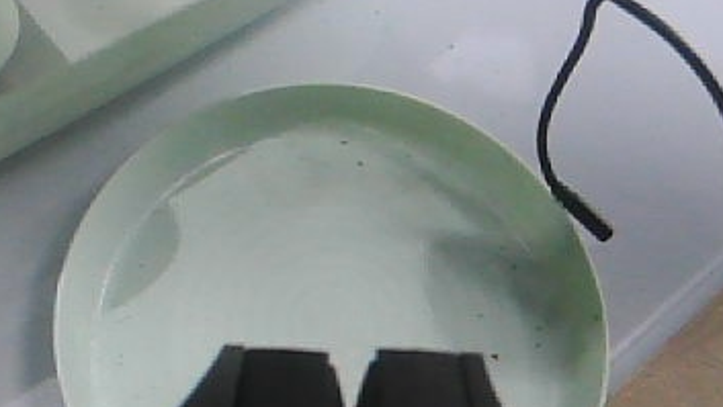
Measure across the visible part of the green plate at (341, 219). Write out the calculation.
True size: about 18.5 cm
Opposite edges: (62, 275), (598, 292)
Size in the image = sqrt((598 - 62)^2 + (292 - 275)^2) = 536 px
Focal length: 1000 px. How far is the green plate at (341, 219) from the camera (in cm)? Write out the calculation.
Depth = focal length * true size / size in the image = 1000 * 18.5 / 536 = 34.5 cm
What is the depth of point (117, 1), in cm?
34.6
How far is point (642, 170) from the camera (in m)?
0.412
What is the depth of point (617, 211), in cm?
40.0
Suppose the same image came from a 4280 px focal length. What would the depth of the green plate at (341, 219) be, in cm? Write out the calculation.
Depth = focal length * true size / size in the image = 4280 * 18.5 / 536 = 147.7 cm
